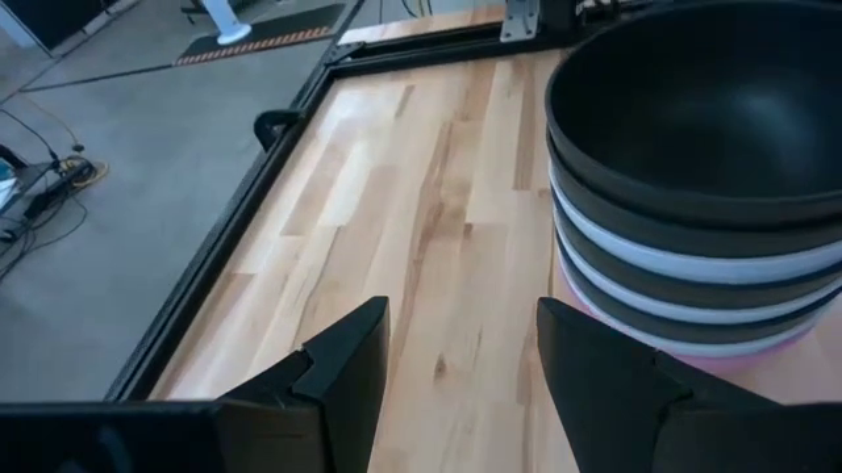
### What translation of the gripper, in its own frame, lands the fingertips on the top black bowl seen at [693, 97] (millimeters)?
Right 145 mm / up 50 mm / forward 162 mm

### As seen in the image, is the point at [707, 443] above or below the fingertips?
Below

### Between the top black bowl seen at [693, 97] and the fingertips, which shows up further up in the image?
The top black bowl seen at [693, 97]

